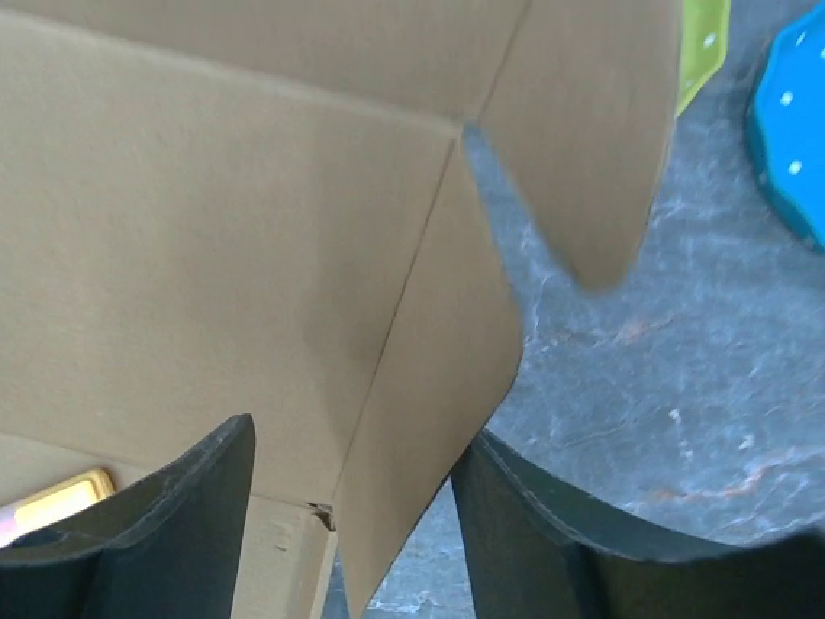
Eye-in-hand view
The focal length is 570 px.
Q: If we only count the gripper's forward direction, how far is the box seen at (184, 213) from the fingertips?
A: 0.053 meters.
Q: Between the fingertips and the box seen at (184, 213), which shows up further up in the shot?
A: The box seen at (184, 213).
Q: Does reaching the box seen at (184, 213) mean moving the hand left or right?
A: Left.
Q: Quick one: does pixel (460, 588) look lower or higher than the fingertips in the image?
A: Lower.
